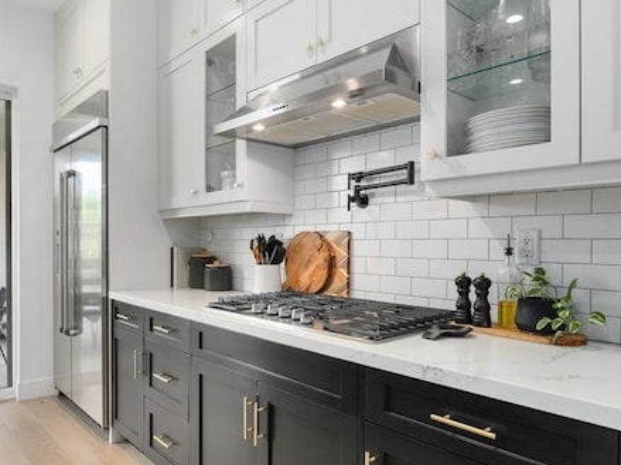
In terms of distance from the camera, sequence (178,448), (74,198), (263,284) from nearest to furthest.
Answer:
1. (178,448)
2. (263,284)
3. (74,198)

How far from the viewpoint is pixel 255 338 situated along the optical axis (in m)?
1.70

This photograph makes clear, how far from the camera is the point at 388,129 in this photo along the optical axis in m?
2.16

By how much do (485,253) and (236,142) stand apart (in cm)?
135

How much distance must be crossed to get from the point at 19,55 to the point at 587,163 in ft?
12.6

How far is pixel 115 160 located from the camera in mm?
2776

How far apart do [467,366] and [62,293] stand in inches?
118

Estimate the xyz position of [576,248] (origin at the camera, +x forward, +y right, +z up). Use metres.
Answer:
(1.61, 0.85, -0.05)

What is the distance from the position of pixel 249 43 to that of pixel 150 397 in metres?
1.87

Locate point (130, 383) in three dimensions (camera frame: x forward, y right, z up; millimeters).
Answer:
(2503, -1009, -850)

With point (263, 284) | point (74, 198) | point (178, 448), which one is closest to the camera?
point (178, 448)

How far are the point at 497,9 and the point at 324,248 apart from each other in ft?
4.10

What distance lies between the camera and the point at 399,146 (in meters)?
2.11

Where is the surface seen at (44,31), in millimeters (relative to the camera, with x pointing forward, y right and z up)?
(3531, -2121, 1601)

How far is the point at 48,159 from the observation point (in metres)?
3.50

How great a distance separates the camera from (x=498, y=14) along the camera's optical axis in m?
1.57

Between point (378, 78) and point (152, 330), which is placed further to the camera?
point (152, 330)

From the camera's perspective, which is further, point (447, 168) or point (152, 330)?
point (152, 330)

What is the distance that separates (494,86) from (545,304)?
2.30 feet

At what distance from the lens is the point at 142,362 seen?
7.82ft

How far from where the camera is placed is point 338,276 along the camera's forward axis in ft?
7.62

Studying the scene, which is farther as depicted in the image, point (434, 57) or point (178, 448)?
point (178, 448)

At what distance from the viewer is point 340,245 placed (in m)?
2.33
